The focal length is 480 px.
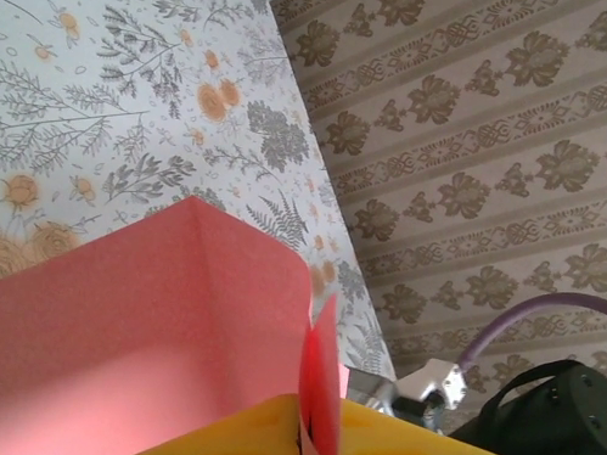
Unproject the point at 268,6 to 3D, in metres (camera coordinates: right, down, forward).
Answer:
(-0.049, -0.304, 0.659)

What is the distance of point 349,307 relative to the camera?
0.638m

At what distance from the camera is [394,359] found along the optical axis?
77.9 cm

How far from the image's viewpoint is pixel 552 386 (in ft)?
0.864

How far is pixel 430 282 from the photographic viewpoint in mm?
723

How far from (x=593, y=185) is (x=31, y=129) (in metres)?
0.616

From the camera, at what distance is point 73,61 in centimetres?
35.7

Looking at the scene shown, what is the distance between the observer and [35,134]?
1.035ft

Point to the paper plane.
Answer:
[90,340]

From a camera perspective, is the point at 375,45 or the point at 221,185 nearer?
the point at 221,185

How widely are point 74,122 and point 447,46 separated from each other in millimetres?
496

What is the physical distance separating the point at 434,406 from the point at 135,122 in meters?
0.316

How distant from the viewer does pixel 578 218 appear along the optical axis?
61.2 centimetres

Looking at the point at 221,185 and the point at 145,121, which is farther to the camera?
the point at 221,185

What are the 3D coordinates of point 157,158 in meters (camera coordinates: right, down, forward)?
(-0.125, -0.058, 0.406)

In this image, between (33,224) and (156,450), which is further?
(33,224)

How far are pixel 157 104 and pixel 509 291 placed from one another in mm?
529

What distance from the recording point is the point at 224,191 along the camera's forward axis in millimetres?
473
